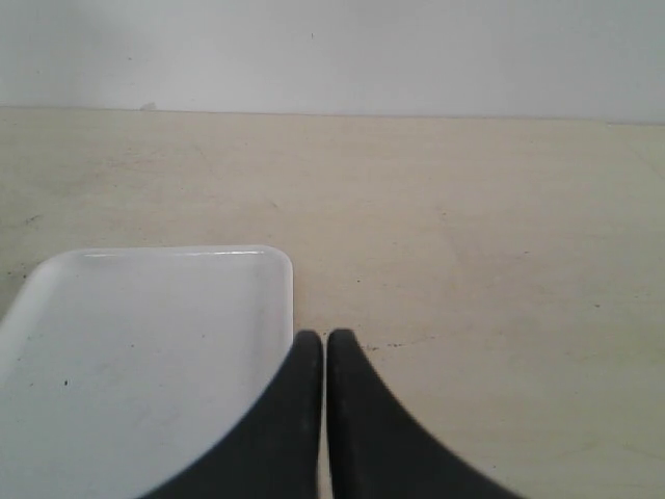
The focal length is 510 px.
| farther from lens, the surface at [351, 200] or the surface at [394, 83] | the surface at [394, 83] |
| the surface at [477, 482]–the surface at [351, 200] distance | 44.1 cm |
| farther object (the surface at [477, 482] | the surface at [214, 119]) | the surface at [214, 119] |
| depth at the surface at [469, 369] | 33.6 cm |
